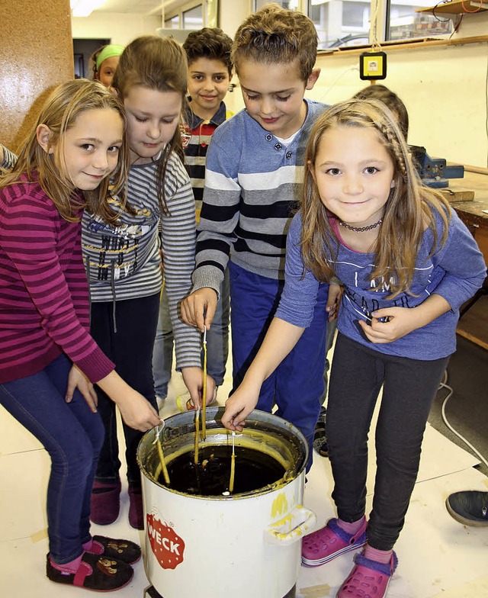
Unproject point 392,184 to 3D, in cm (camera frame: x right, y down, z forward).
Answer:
(27, -21, 105)

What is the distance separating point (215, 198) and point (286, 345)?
40 cm

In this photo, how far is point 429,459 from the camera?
1.77 m

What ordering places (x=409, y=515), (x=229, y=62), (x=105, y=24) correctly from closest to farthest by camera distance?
(x=409, y=515) < (x=229, y=62) < (x=105, y=24)

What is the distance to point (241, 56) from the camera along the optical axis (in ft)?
4.02

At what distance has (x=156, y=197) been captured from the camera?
4.14 feet

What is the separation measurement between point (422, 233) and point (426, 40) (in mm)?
2941

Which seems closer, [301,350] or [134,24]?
[301,350]

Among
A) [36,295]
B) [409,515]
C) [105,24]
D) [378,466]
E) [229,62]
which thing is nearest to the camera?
[36,295]

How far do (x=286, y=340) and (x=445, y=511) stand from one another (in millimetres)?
741

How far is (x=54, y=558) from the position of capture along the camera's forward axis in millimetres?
1232

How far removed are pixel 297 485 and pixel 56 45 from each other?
1.80 meters

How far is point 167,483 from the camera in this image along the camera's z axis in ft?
3.53

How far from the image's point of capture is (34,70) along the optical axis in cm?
208

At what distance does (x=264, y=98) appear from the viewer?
48.2 inches

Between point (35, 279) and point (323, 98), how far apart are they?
4.27 m

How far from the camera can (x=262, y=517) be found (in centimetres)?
96

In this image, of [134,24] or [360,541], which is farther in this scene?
[134,24]

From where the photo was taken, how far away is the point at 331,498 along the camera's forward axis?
1.59 meters

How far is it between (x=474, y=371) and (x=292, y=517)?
65.5 inches

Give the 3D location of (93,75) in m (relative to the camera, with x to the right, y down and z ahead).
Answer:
(-0.59, -0.88, 2.27)

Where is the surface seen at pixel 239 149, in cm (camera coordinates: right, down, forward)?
(-1, -34, 133)

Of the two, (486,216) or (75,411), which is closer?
(75,411)
